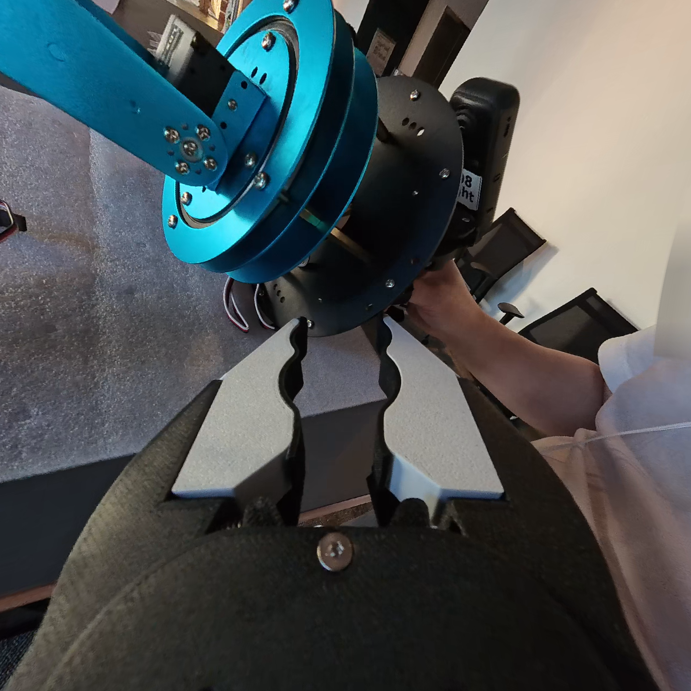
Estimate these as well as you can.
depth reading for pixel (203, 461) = 7 cm
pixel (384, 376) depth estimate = 11 cm
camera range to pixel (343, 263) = 17 cm
